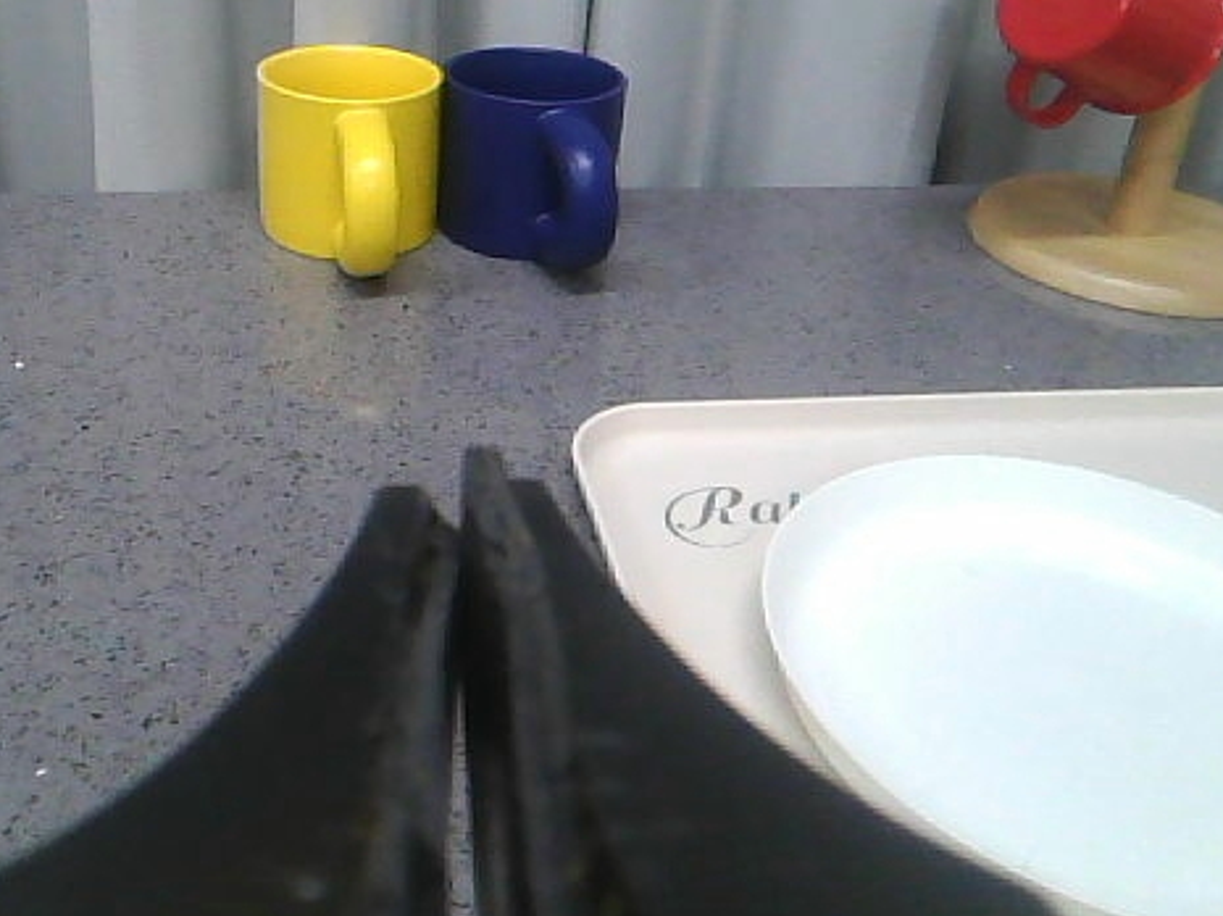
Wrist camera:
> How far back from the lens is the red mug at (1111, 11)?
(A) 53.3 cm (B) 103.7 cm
(A) 53.3 cm
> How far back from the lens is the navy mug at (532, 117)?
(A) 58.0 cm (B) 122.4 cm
(A) 58.0 cm
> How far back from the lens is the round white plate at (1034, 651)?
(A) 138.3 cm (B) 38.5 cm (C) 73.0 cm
(B) 38.5 cm
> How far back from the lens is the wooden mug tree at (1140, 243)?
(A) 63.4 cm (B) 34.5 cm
(A) 63.4 cm
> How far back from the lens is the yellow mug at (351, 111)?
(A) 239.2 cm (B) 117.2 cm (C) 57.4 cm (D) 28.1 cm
(C) 57.4 cm
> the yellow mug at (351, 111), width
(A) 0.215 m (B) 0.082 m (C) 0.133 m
(B) 0.082 m
